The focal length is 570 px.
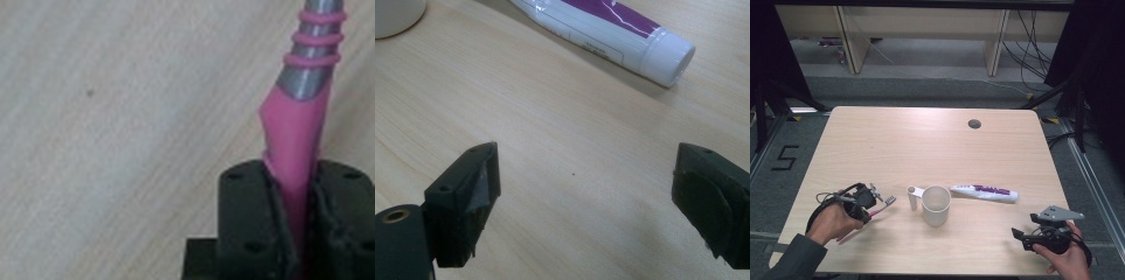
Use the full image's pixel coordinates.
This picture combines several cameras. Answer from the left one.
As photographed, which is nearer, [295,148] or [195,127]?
[295,148]

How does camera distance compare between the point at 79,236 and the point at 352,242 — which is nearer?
the point at 352,242

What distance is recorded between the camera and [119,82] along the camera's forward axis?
5.47 inches

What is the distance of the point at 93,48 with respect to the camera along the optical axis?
0.458 feet

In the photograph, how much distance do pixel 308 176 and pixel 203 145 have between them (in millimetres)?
42

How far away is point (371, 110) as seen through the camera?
0.126m

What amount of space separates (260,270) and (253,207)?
0.58 inches

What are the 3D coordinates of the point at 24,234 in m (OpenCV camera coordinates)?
(-0.040, 0.024, 0.147)

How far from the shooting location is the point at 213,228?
5.36 inches

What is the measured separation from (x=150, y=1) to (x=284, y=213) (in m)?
0.067

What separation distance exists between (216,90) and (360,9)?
3.7 cm

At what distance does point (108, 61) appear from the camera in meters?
0.139

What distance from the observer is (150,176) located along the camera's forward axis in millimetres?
139

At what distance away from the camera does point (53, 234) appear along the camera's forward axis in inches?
5.72

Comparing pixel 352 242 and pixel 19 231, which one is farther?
pixel 19 231

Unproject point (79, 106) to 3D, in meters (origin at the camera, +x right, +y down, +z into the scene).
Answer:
(-0.025, -0.008, 0.141)

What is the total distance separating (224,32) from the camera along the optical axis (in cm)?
13.2
